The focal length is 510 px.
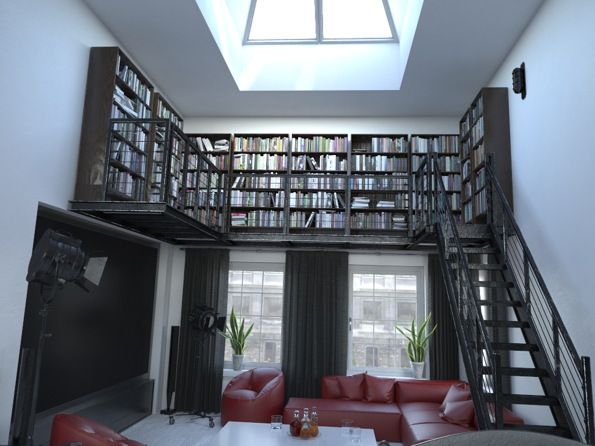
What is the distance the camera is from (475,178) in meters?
6.33

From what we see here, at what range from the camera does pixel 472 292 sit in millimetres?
4027

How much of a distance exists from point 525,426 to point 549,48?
3276 millimetres

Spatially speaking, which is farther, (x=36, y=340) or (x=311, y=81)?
(x=311, y=81)

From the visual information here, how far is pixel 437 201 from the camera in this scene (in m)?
5.67

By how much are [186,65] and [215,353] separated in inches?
161

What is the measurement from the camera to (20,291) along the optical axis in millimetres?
4201

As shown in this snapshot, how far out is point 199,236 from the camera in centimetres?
704

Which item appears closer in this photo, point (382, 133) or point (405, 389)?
point (405, 389)

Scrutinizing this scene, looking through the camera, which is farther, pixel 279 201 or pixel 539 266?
pixel 279 201

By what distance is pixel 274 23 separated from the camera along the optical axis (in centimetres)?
713

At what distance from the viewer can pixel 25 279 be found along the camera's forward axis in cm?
427

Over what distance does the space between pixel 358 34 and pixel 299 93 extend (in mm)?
1153

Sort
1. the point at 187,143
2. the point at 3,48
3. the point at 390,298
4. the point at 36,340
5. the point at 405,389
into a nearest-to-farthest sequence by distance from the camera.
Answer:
the point at 3,48, the point at 36,340, the point at 187,143, the point at 405,389, the point at 390,298

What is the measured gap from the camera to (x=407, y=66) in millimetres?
6350

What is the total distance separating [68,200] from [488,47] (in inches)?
187

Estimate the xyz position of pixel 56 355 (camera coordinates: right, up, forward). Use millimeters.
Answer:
(-2323, -1476, 4955)

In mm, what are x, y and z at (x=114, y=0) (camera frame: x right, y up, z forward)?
(-1819, 2007, 5125)

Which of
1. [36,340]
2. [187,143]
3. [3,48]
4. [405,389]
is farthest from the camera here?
[405,389]

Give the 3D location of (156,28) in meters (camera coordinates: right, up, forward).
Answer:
(-1.55, 1.91, 5.63)

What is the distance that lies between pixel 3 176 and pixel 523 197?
4843 millimetres

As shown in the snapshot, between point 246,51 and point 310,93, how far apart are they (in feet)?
3.63

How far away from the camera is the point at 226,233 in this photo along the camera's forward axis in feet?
23.0
